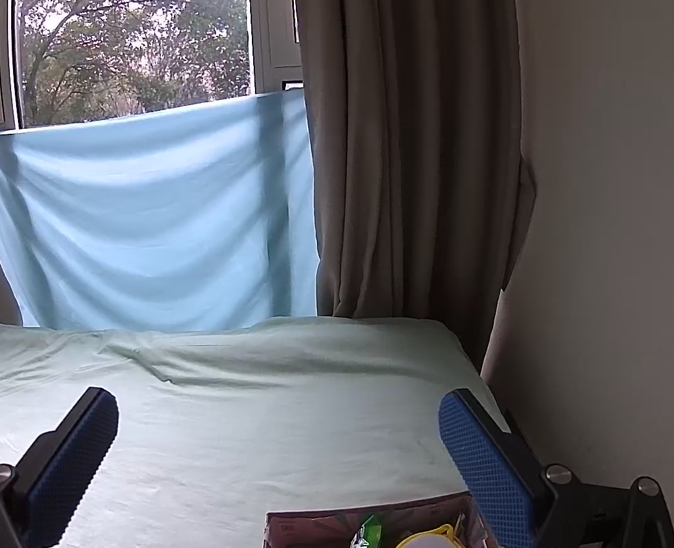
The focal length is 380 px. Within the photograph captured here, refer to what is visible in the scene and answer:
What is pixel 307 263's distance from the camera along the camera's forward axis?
3.557 ft

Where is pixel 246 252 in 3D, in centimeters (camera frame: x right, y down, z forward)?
(-25.9, -6.1, 107.2)

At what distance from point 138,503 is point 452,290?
2.930ft

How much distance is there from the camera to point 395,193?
2.846 feet

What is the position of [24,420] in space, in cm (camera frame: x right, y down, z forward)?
(-66.6, 32.3, 57.1)

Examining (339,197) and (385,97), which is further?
(339,197)

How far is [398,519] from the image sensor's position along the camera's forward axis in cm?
44.1

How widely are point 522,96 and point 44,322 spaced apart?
1.642 metres

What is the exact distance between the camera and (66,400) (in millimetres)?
646

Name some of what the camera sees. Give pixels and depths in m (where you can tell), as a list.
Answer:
- wall (635, 233)
- green packet (364, 545): 0.386 m

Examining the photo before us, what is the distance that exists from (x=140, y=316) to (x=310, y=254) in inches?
22.80

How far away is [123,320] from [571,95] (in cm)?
137.5

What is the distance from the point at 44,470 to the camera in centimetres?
6.2

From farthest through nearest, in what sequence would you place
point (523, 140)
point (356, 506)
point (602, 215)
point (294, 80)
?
point (294, 80) → point (523, 140) → point (602, 215) → point (356, 506)

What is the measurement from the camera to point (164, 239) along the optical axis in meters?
1.015

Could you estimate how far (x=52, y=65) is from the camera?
0.829 m

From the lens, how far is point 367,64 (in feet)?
2.387

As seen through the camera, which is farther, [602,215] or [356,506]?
[602,215]
